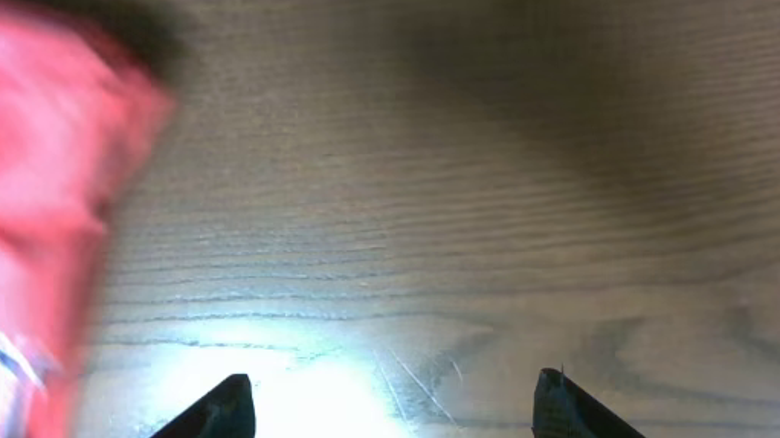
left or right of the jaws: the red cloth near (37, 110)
left
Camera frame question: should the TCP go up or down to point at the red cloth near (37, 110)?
up
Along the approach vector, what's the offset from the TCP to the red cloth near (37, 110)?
about 14.0cm
